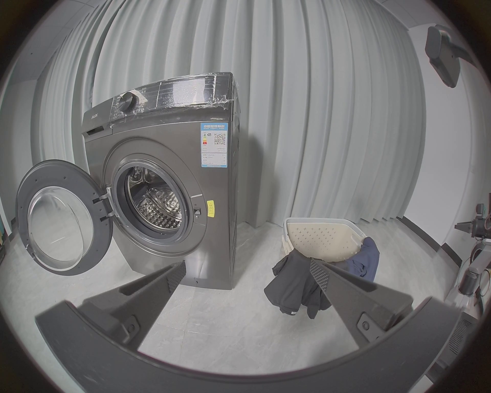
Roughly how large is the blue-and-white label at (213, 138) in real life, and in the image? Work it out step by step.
True size ≈ 11.2 cm
Edges: (213, 167), (214, 122)
Apparent size = √((214 - 213)² + (167 - 122)²) = 45 px
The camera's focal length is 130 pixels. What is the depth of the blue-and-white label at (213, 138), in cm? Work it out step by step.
Depth = focal length × true size / apparent size = 130 × 11.2 / 45 = 32.4 cm
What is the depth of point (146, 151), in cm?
32.6
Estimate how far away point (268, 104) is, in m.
0.71
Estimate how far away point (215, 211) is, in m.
0.39
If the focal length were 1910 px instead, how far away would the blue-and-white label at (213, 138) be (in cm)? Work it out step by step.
Depth = focal length × true size / apparent size = 1910 × 11.2 / 45 = 475.4 cm
